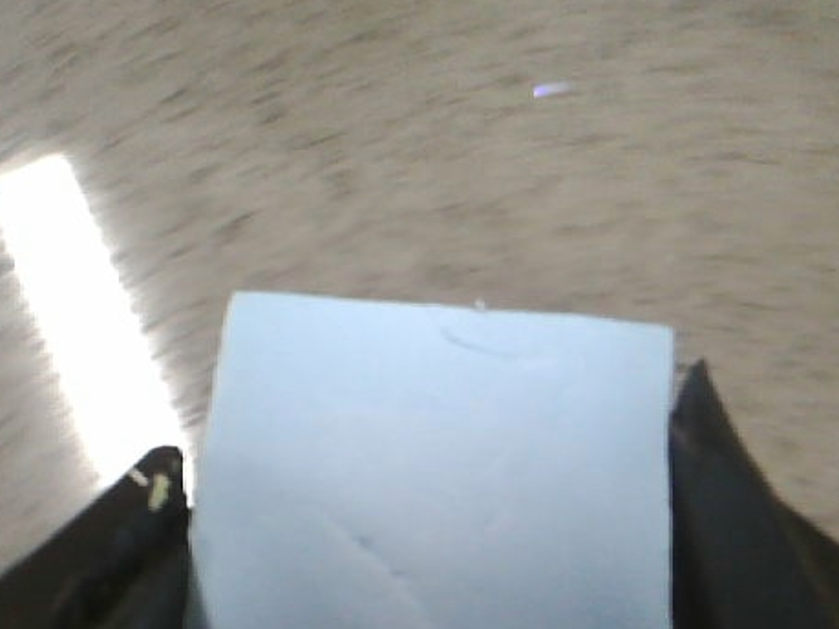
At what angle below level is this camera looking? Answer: 77 deg
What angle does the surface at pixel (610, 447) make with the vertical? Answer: 85 deg
